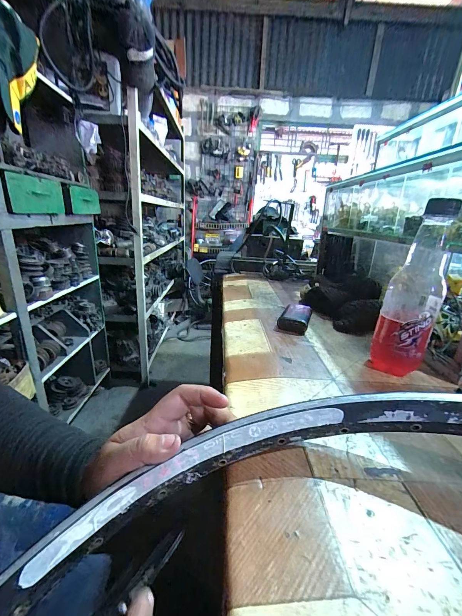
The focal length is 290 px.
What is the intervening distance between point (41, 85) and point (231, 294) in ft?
4.134

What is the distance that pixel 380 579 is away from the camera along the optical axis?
0.146 meters

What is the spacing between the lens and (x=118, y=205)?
6.662 ft

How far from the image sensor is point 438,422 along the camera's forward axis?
0.199m

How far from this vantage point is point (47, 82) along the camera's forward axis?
1111mm

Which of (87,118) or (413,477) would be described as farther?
(87,118)

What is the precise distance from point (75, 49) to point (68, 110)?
0.256 m

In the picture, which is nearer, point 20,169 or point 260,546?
point 260,546

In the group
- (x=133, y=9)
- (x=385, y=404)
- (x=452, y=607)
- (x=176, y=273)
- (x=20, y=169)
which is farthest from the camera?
(x=176, y=273)

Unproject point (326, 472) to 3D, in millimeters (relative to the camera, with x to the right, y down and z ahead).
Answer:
(68, 119, 207)

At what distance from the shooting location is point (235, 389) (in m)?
0.313

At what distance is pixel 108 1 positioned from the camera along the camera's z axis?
3.920ft

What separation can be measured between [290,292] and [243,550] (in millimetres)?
618

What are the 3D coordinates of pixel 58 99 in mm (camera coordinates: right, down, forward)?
(-723, -865, 1200)

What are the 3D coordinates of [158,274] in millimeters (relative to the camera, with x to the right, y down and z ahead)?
(-567, -253, 2227)

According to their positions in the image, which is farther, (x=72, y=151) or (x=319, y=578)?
(x=72, y=151)

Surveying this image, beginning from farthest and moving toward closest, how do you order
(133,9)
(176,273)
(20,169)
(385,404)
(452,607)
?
1. (176,273)
2. (133,9)
3. (20,169)
4. (385,404)
5. (452,607)

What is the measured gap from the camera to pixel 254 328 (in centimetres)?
46.8

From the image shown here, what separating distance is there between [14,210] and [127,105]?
0.844m

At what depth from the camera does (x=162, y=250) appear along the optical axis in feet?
6.741

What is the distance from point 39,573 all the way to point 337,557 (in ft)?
0.558

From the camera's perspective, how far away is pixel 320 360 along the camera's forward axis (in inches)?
14.87

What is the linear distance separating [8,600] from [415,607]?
0.701ft
